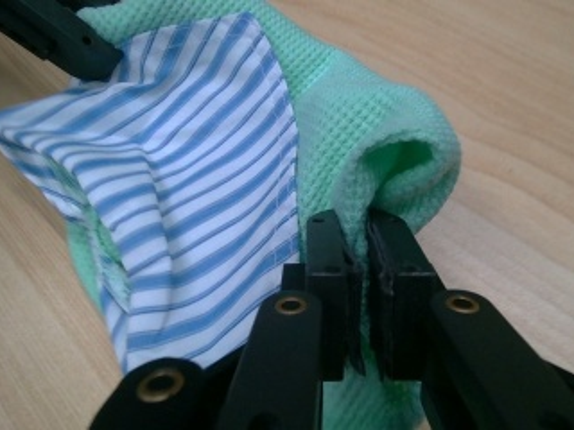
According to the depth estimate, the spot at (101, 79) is 14.4 centimeters from the camera.
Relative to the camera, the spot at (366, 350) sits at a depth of 8.5 centimeters.
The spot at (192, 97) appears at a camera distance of 15.2 centimeters.
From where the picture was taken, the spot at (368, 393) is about 8.4 centimeters away.
